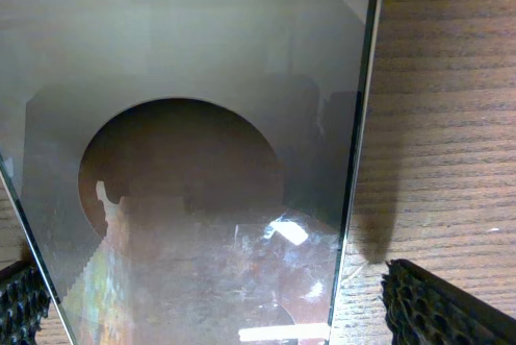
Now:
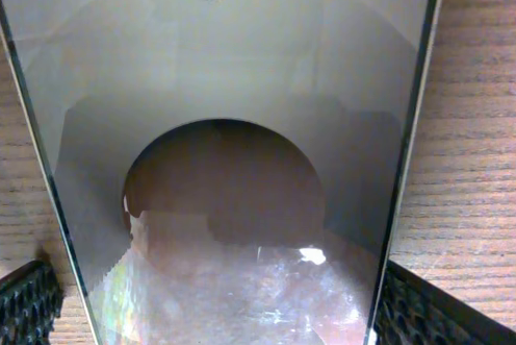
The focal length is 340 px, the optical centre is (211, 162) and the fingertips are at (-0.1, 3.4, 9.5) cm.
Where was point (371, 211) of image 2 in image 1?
[325, 187]
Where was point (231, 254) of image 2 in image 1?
[196, 234]
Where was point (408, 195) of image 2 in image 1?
[362, 171]
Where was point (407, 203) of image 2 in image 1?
[361, 179]
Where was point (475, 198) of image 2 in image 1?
[422, 172]
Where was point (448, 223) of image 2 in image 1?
[398, 197]
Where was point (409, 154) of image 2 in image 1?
[361, 132]
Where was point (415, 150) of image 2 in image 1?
[367, 126]
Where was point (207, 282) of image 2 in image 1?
[173, 263]
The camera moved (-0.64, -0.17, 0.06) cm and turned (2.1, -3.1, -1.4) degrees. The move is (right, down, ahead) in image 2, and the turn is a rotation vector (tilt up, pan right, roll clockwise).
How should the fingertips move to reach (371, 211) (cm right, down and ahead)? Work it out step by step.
In image 1: (325, 187)
Lens distortion: small
Without the rotation = (325, 187) rotated by (-2.1, 3.1, 1.4) degrees = (345, 203)
Disparity in x = 345 − 371 = -26 px
Pixels from centre = 345 − 211 = 134 px
Depth = (focal length × move right − pixels from centre × move ahead) / disparity = (340 × (-0.64) − 134 × 0.06) / (-26) = (-217.6 − 8.04) / (-26) = -225.64 / (-26) = 8.7 cm
Right of the camera = (x − centre x) × depth / focal length = (371 − 211) × 8.7 / 340 = 4.1 cm
Down from the camera = (y − centre y) × depth / focal length = (211 − 162) × 8.7 / 340 = 1.3 cm
Offset = (right, down, depth) − fingertips = (4.1, 1.3, 8.7) − (-0.1, 3.4, 9.5) = (4.2, -2.1, -0.8) cm
Between the fingers? no
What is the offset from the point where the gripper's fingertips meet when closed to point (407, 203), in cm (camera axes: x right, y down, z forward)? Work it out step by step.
In image 1: (361, 179)
Lens distortion: small
Without the rotation = (361, 179) rotated by (-2.1, 3.1, 1.4) degrees = (383, 196)
Disparity in x = 383 − 407 = -24 px
Pixels from centre = 383 − 211 = 172 px
Depth = (focal length × move right − pixels from centre × move ahead) / disparity = (340 × (-0.64) − 172 × 0.06) / (-24) = (-217.6 − 10.32) / (-24) = -227.92 / (-24) = 9.5 cm
Right of the camera = (x − centre x) × depth / focal length = (407 − 211) × 9.5 / 340 = 5.5 cm
Down from the camera = (y − centre y) × depth / focal length = (203 − 162) × 9.5 / 340 = 1.1 cm
Offset = (right, down, depth) − fingertips = (5.5, 1.1, 9.5) − (-0.1, 3.4, 9.5) = (5.6, -2.3, 0.0) cm
Between the fingers? no
